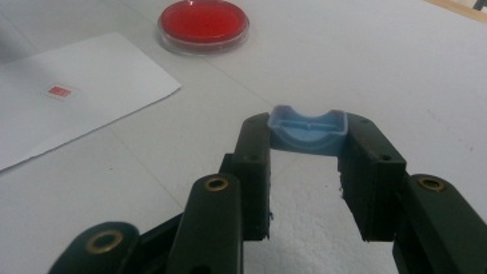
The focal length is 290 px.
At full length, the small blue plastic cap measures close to 2 cm.
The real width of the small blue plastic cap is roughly 1 cm.
